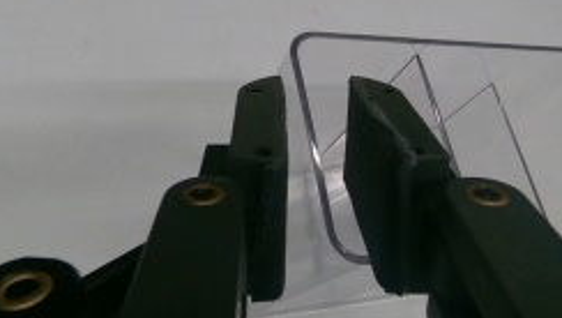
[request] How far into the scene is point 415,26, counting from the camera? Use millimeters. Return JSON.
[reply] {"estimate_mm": 292}
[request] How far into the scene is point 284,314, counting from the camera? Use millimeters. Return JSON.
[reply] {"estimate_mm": 206}
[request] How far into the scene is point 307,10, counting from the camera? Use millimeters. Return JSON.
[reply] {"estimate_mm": 271}
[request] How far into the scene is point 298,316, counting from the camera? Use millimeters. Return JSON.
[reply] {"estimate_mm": 207}
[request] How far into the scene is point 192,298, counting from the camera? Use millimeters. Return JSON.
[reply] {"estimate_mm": 57}
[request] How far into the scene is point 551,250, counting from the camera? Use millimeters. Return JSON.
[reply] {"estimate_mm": 64}
